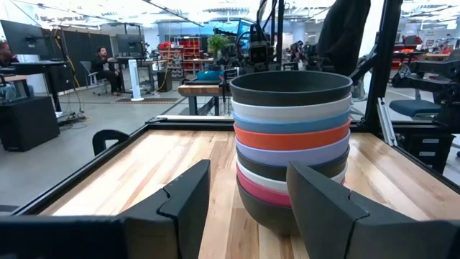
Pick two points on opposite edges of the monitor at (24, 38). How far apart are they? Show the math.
Actual size ≈ 43.6 cm
Opposite edges: (24, 24), (24, 54)
Size in pixels = 54 - 24 = 30 px
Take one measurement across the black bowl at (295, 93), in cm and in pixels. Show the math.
Actual size ≈ 12.4 cm
Opposite edges: (231, 88), (350, 88)
Size in pixels = 350 - 231 = 119 px
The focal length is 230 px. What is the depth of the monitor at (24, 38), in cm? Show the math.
Depth = focal length · actual size / size in pixels = 230 · 43.6 / 30 = 334.3 cm
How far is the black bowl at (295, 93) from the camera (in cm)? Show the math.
Depth = focal length · actual size / size in pixels = 230 · 12.4 / 119 = 24.0 cm
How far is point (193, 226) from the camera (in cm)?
7.8
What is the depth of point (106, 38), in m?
5.068
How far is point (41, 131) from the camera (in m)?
2.854
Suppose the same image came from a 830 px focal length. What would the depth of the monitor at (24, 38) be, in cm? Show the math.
Depth = focal length · actual size / size in pixels = 830 · 43.6 / 30 = 1206.3 cm
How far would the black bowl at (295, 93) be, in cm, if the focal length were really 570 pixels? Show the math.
Depth = focal length · actual size / size in pixels = 570 · 12.4 / 119 = 59.4 cm
